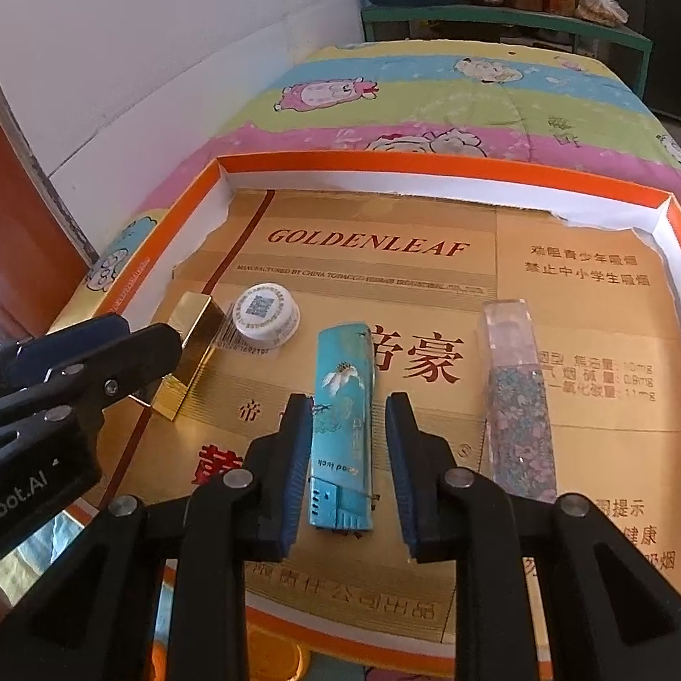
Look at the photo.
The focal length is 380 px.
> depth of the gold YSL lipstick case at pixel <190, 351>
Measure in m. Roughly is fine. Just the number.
0.16
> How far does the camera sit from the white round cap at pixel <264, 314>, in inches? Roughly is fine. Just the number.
7
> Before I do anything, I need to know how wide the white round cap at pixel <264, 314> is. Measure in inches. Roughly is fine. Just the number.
1
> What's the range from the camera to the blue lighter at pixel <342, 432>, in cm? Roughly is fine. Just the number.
13
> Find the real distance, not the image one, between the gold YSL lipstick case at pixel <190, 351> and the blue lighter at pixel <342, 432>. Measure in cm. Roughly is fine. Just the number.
8
